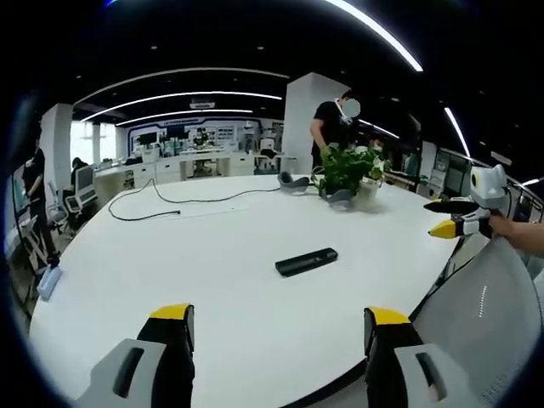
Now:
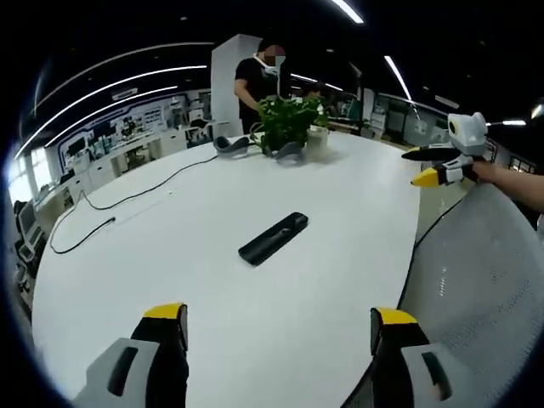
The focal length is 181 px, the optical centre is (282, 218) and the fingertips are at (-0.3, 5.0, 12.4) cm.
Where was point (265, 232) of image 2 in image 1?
[300, 256]
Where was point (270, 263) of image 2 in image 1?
[298, 280]
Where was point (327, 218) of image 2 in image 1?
[357, 258]
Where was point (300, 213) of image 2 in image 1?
[333, 250]
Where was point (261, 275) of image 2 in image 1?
[287, 288]
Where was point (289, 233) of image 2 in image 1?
[320, 262]
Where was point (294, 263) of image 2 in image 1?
[316, 283]
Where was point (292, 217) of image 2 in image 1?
[326, 251]
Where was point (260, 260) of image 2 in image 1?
[291, 274]
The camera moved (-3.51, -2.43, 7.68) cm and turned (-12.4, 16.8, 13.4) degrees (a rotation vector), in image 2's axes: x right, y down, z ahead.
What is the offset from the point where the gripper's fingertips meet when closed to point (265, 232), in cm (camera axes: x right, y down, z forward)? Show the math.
In image 1: (300, 256)
Lens distortion: too large to triangulate
Estimated depth ≈ 31.4 cm
Right of the camera ≈ -2.8 cm
Down from the camera ≈ 2.4 cm
From the fingertips = (right, down, depth) - fingertips = (-2.8, 2.4, 31.4) - (-0.3, 5.0, 12.4) = (-2.5, -2.6, 19.0) cm
Between the fingers? no
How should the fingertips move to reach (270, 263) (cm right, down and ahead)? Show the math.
In image 1: (298, 280)
Lens distortion: too large to triangulate
Estimated depth ≈ 27.3 cm
Right of the camera = (x - centre x) × depth / focal length = (270 - 282) × 27.3 / 181 = -1.8 cm
Down from the camera = (y - centre y) × depth / focal length = (263 - 218) × 27.3 / 181 = 6.8 cm
From the fingertips = (right, down, depth) - fingertips = (-1.8, 6.8, 27.3) - (-0.3, 5.0, 12.4) = (-1.5, 1.8, 14.9) cm
Between the fingers? no
